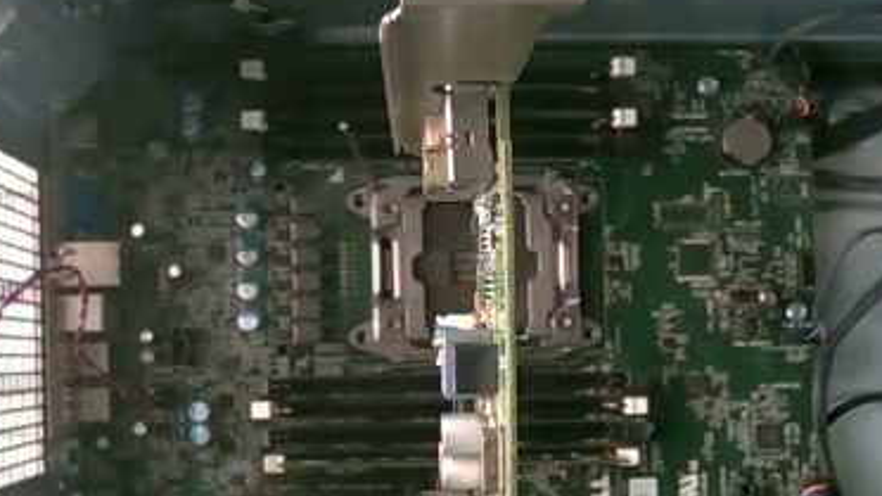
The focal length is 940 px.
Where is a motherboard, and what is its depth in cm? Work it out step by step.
Pixel: (269, 407)
Edges: (98, 383), (807, 389)
Apparent span = sqrt((807 - 98)^2 + (389 - 383)^2) = 709 px
True span: about 29.0 cm
Distance from the camera = focal length * true span / apparent span = 940 * 29.0 / 709 = 38.4 cm
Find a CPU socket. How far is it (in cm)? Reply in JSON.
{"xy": [423, 229], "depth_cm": 38.0}
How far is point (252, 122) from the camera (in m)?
0.363
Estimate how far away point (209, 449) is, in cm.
38.0
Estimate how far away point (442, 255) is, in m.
0.380
